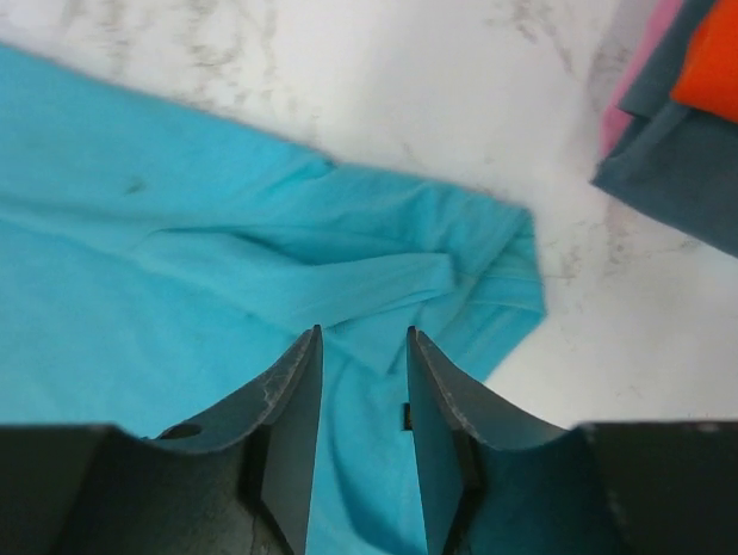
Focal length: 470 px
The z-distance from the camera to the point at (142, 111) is 276 millimetres.
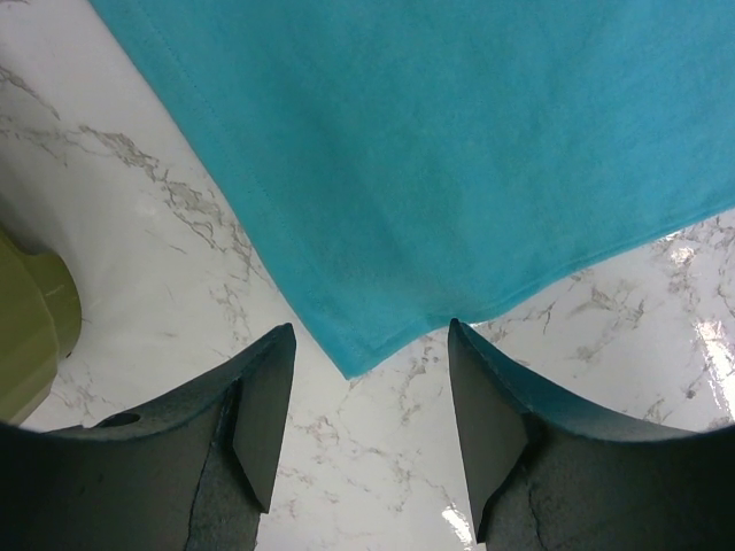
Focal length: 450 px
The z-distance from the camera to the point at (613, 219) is 179 millimetres.
